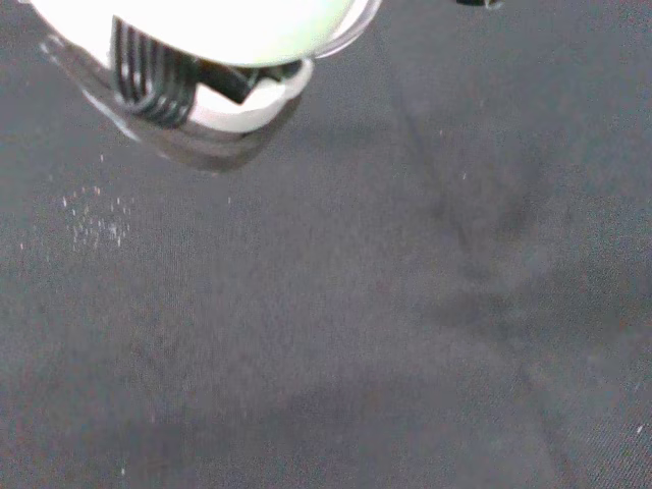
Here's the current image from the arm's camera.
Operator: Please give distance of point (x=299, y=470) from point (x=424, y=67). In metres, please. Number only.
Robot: 0.208
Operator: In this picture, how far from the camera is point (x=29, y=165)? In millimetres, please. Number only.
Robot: 295
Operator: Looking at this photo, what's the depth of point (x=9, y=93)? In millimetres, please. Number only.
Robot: 335
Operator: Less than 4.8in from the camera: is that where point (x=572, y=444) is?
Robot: no
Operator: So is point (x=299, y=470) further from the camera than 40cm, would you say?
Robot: no
